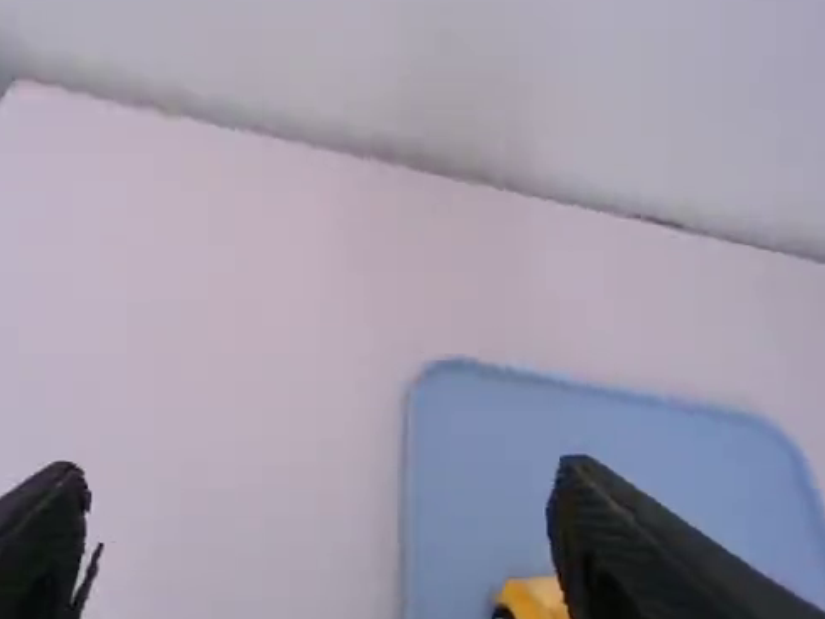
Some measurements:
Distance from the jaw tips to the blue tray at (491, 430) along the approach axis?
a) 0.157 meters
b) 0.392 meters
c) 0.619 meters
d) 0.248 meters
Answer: d
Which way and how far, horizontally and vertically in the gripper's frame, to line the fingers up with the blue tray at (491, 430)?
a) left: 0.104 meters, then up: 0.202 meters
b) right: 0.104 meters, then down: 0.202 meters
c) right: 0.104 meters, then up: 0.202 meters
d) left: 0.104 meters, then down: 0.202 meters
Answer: b
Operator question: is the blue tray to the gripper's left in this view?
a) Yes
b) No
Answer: b
